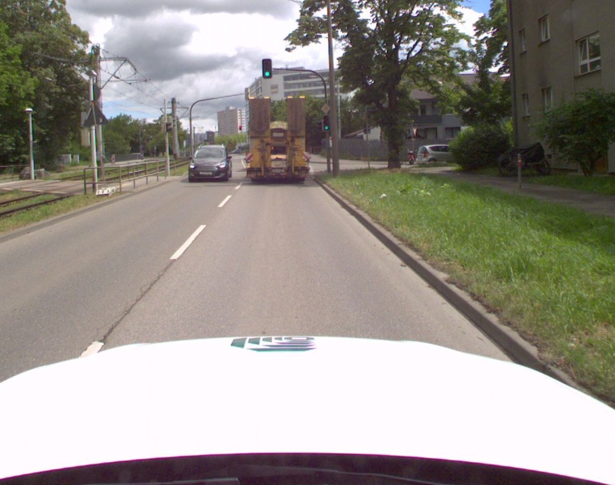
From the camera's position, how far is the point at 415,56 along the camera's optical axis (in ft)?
81.7

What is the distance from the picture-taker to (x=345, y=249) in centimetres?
793

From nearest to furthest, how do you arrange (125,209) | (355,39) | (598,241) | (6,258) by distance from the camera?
(598,241) → (6,258) → (125,209) → (355,39)

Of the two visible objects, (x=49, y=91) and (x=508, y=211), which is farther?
(x=49, y=91)

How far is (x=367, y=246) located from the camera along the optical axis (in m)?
8.05

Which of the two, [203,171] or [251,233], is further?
[203,171]

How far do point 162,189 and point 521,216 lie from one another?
1362 cm

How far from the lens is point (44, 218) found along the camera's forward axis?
1068 cm

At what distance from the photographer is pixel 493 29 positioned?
32296 millimetres

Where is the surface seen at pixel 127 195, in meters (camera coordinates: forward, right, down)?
(15.46, -5.62, -1.44)

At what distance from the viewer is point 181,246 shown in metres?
7.97

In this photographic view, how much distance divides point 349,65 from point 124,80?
15.0m

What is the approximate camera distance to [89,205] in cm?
1257

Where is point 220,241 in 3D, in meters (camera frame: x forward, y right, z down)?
(8.39, -1.44, -0.02)

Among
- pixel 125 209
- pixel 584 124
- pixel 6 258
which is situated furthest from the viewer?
pixel 584 124

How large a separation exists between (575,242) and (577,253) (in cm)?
83

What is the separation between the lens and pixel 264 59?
2584cm

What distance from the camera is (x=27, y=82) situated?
118ft

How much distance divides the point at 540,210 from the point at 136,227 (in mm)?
7118

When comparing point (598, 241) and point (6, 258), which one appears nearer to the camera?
point (598, 241)

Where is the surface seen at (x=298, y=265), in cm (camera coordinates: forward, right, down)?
(691, -15, 26)

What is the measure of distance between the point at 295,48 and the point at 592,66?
445 inches

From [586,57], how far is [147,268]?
56.4 feet
